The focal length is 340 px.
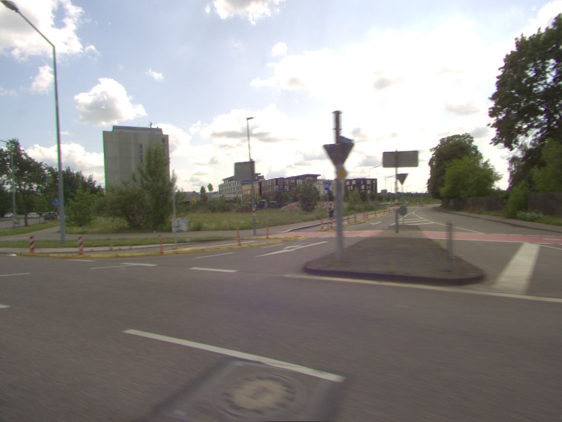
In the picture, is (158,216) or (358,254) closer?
(358,254)

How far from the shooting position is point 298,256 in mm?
10897

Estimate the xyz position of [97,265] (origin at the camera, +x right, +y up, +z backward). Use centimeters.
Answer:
(-539, -155, -1034)

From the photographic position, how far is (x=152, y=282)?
754 centimetres

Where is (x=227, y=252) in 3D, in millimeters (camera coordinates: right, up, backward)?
(-1908, -1444, -12457)

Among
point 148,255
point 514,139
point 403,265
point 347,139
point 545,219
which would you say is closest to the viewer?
point 403,265

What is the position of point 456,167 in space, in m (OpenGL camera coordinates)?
(27.85, 6.62, -53.66)

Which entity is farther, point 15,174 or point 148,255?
point 15,174

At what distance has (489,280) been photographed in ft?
22.4

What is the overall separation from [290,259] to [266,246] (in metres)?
3.75

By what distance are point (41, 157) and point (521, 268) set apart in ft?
171

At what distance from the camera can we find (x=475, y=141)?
72.4 meters

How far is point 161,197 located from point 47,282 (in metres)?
18.2

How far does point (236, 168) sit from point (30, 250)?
36.8 ft

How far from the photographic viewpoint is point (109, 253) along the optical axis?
13793 millimetres

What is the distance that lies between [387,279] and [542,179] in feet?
89.6

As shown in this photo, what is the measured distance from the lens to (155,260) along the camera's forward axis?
1121 centimetres

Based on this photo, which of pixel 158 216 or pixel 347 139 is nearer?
pixel 347 139

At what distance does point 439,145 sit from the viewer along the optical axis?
7472cm

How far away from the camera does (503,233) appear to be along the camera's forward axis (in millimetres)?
17573

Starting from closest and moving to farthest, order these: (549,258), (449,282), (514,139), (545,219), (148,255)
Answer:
(449,282)
(549,258)
(148,255)
(545,219)
(514,139)

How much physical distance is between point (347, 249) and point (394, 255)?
5.88ft

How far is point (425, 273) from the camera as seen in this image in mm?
7081
